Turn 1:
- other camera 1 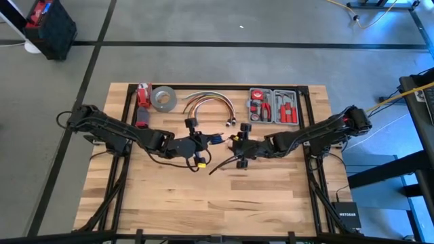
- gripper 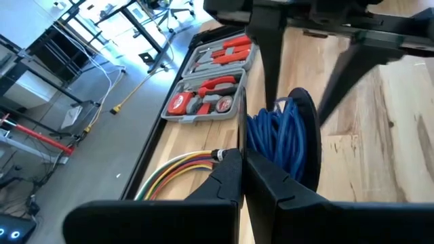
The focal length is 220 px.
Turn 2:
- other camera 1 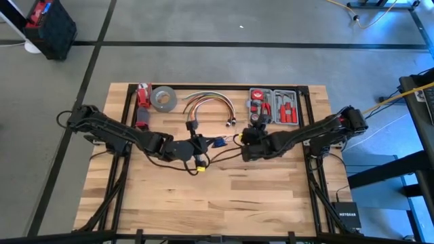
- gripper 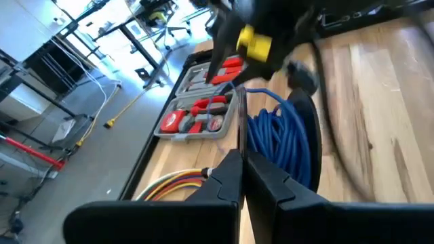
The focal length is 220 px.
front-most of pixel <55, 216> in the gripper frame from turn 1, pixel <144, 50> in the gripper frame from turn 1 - pixel <55, 216> in the gripper frame from turn 1
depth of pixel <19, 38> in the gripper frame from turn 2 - 3.11 m
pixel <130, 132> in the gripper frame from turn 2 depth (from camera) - 2.44 m
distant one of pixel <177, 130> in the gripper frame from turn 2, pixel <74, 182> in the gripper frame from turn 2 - pixel <74, 182> in the gripper frame from turn 2
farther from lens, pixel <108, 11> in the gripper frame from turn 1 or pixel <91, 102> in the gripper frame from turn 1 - pixel <91, 102> in the gripper frame from turn 1
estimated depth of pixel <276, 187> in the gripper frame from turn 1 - 0.07 m
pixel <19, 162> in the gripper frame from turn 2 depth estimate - 2.60 m
